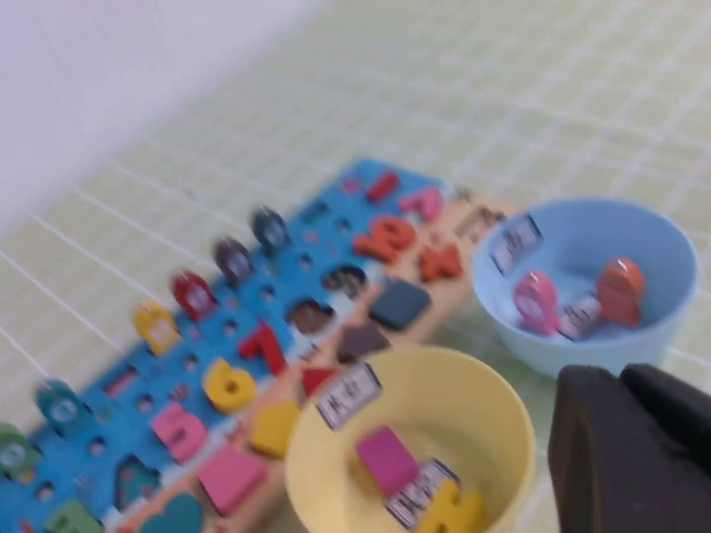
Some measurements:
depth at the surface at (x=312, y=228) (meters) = 0.56
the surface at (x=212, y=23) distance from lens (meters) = 0.82
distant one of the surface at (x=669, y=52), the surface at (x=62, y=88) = surface at (x=62, y=88)
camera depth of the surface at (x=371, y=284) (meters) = 0.49
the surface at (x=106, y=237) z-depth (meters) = 0.65
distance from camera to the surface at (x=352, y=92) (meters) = 0.73
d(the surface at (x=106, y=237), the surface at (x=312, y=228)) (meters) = 0.22
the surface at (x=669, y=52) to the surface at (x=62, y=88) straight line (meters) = 0.60
